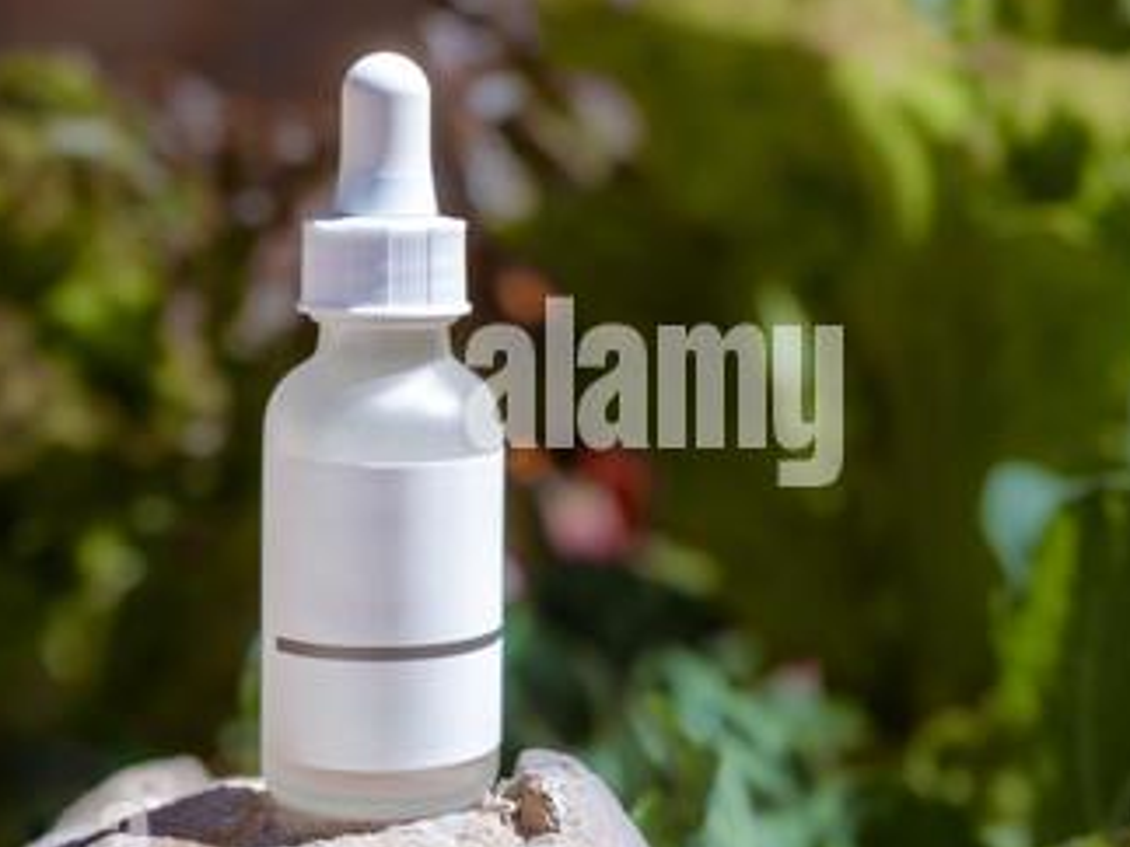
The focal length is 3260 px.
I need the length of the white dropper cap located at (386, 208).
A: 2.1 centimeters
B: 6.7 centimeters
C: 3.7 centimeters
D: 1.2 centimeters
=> C
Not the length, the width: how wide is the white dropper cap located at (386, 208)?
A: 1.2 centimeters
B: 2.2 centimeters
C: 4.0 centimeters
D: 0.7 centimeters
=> B
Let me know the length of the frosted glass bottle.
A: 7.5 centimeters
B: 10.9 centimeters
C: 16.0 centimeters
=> B
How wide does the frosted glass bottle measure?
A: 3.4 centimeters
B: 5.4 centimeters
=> A
